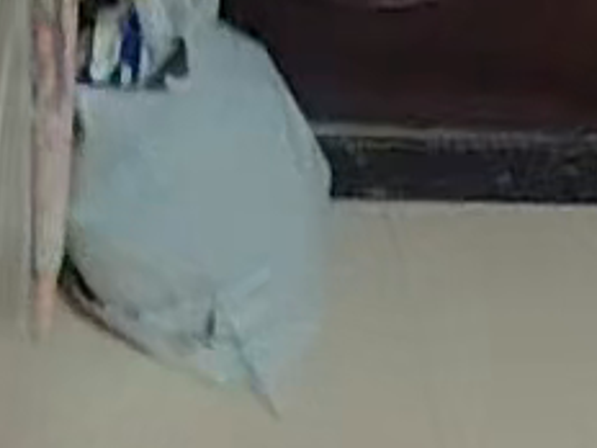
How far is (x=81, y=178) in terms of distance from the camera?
4.953ft

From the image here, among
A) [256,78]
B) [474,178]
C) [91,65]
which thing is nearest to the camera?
[91,65]

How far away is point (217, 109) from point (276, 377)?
35.5 centimetres

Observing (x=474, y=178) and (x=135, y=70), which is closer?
(x=135, y=70)

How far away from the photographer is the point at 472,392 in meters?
1.869

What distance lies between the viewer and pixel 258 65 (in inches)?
64.62

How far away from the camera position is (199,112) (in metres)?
1.538

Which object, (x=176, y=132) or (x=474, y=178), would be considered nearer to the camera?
(x=176, y=132)

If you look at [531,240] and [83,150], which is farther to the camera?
[531,240]

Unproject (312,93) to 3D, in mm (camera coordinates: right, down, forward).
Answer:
(19, -177, 2021)

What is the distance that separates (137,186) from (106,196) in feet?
0.113

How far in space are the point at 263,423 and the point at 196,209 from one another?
309 millimetres

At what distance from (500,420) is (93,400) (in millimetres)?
523

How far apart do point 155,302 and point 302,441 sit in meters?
0.292

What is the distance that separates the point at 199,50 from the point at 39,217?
0.238 m

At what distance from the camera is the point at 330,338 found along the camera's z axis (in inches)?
69.82

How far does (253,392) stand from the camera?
1.740 metres

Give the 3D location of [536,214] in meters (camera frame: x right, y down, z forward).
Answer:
(0.312, -0.013, 2.000)

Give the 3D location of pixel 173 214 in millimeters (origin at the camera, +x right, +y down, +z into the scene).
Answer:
(-134, -9, 1583)

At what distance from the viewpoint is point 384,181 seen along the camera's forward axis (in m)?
1.970

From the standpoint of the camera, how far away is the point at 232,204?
1.636 meters

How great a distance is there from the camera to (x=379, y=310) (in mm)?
1836

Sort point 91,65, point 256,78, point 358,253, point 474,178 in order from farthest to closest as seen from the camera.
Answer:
1. point 474,178
2. point 358,253
3. point 256,78
4. point 91,65
